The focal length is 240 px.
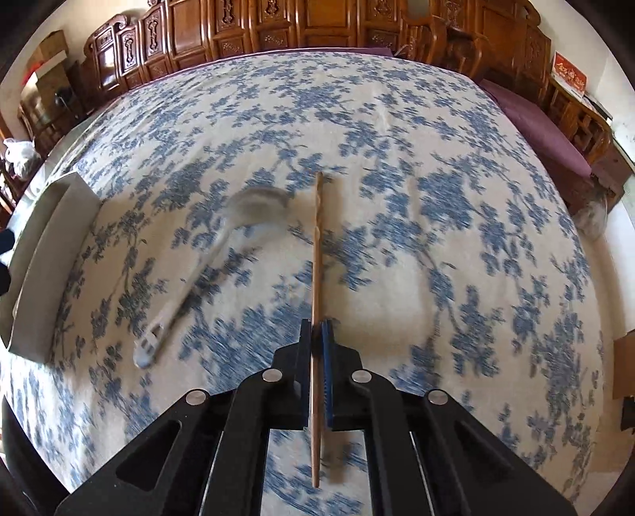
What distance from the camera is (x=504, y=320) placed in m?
0.126

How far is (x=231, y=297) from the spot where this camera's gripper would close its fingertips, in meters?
0.057

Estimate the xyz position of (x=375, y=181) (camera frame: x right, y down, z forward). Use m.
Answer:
(0.047, -0.068, 0.181)

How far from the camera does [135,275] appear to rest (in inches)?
5.96

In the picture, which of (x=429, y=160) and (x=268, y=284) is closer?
(x=268, y=284)

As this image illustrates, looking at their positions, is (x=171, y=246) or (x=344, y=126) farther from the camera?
(x=344, y=126)

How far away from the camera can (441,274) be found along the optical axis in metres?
0.143

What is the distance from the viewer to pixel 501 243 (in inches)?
5.99

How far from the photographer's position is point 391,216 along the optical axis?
16.5 cm

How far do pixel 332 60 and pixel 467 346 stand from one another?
504 mm

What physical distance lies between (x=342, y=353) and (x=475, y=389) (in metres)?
0.092

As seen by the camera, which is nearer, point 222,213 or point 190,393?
point 190,393

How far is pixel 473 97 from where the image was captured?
28.9cm

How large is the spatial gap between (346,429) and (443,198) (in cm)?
17.7

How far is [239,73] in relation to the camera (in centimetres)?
33.4

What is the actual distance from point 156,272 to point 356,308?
14.2 cm

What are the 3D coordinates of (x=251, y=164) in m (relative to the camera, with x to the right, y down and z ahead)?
(-0.057, -0.090, 0.196)

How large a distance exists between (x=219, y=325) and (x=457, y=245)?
16.6 centimetres

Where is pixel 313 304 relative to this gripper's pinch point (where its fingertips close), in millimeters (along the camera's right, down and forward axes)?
(-2, -16, 5)

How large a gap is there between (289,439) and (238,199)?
0.166 metres

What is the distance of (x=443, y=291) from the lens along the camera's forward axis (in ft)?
0.452

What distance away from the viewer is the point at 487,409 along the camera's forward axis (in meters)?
0.102

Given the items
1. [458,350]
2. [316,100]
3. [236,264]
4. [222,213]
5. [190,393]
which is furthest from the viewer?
[316,100]

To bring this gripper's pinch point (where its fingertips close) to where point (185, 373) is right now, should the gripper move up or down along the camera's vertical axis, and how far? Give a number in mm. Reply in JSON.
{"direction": "down", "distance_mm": 26}

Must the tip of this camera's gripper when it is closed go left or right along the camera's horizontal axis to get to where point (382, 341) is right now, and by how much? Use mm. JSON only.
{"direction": "right", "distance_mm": 35}

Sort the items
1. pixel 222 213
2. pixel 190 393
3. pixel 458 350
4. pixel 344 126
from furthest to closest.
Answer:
pixel 344 126, pixel 222 213, pixel 458 350, pixel 190 393

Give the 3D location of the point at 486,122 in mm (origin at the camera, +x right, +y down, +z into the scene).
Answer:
(249, -212, 244)
